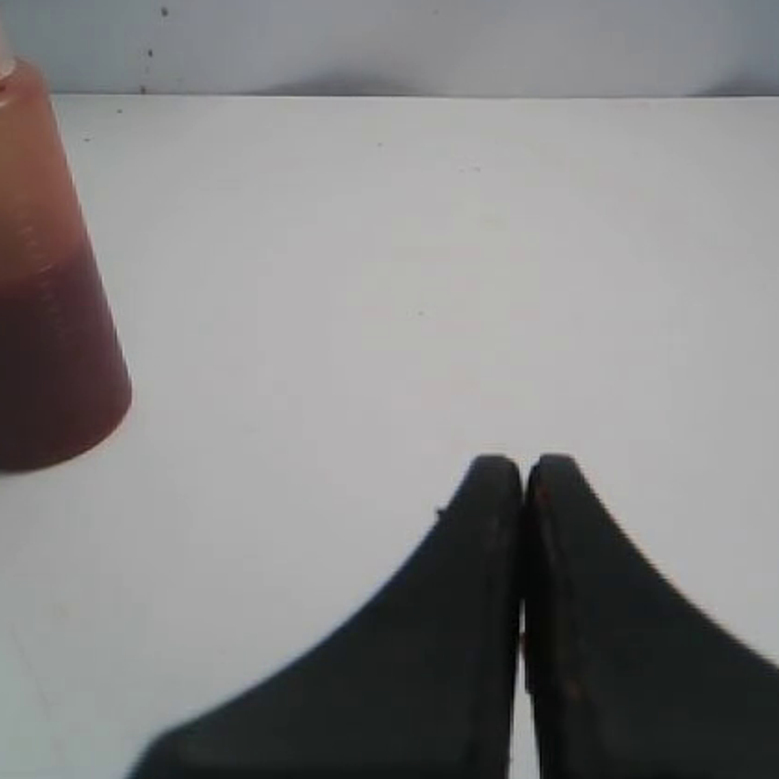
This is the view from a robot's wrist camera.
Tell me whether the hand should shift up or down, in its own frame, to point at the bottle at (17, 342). down
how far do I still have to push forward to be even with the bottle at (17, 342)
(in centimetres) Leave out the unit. 21.9
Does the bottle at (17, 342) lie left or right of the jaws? left
